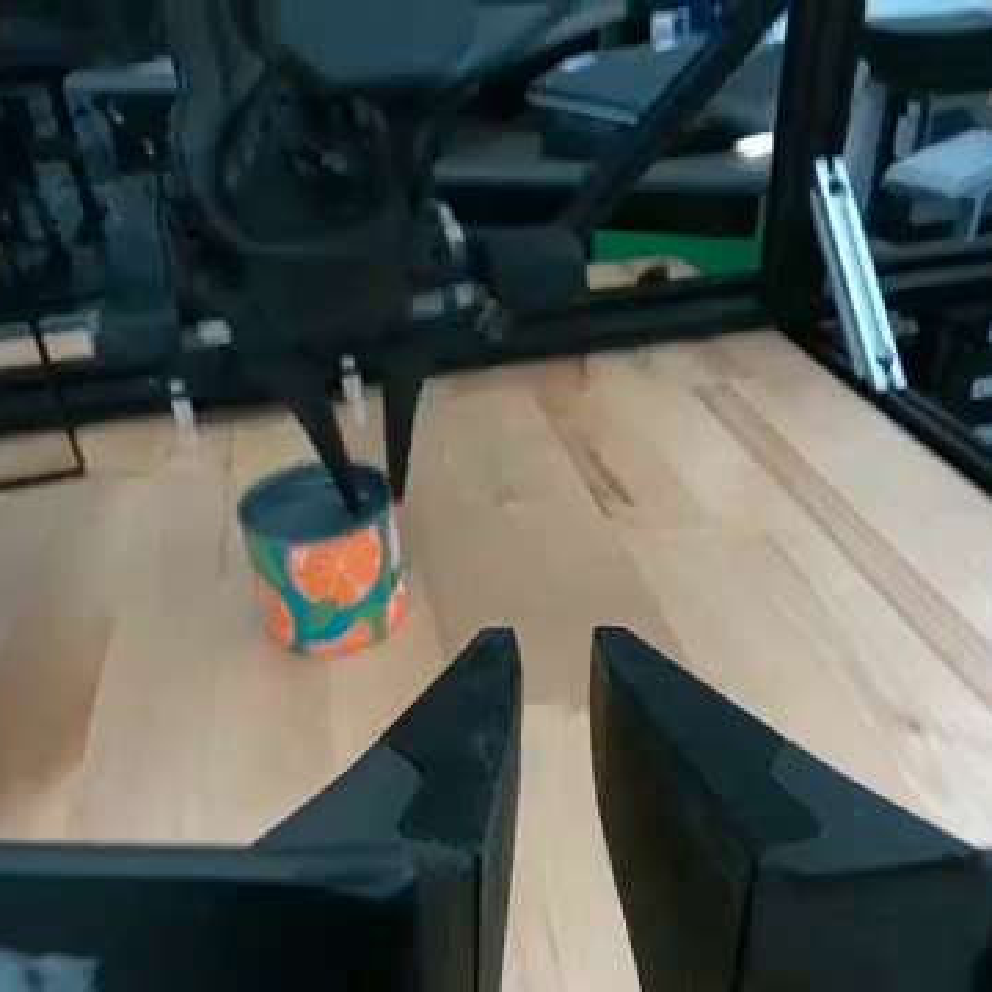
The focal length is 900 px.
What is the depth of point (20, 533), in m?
0.47
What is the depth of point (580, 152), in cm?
81.8
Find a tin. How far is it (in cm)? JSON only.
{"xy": [326, 560], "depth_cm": 34.5}
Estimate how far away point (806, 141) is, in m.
0.55
